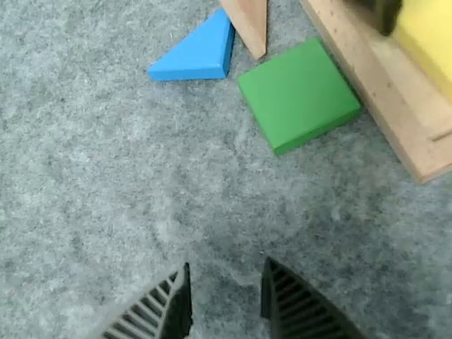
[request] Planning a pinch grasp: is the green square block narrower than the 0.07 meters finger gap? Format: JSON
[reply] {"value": true}
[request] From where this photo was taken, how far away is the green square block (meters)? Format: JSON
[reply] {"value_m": 0.144}
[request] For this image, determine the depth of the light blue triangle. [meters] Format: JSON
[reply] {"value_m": 0.163}
